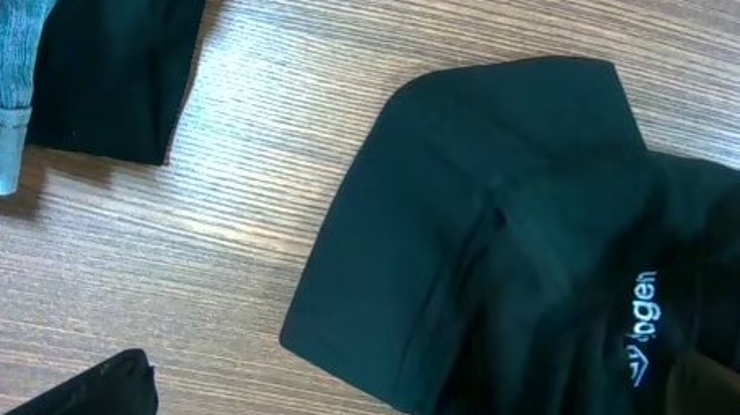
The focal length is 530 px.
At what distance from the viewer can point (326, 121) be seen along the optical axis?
0.232 m

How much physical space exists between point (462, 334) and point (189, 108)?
0.153 meters

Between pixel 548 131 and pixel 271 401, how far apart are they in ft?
0.578

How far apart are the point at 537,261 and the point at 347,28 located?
0.415 feet

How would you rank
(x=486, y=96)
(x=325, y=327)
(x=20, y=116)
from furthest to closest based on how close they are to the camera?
1. (x=325, y=327)
2. (x=486, y=96)
3. (x=20, y=116)

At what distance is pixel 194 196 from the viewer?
23.9cm

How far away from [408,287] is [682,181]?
125 millimetres

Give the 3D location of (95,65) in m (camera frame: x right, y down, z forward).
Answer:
(-0.100, -0.052, 0.199)

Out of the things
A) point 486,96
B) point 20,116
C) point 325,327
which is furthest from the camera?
point 325,327

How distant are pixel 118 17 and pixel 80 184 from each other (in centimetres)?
8.2

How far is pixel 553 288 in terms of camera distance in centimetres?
21.4

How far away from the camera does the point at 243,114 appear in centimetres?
23.2

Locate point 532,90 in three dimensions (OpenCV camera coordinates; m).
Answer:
(0.070, -0.051, 0.221)

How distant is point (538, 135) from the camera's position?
0.217 m

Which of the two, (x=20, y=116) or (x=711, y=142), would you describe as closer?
(x=20, y=116)

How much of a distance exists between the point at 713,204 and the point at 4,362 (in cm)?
32.0

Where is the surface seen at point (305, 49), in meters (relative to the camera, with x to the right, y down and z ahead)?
(-0.027, -0.068, 0.227)

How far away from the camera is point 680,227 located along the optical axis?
0.210m

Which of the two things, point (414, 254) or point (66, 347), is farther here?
point (66, 347)

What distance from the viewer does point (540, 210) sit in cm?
21.3

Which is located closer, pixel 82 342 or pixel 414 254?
pixel 414 254

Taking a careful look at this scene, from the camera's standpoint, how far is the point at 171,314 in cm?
24.8

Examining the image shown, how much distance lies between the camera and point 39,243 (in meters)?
0.244
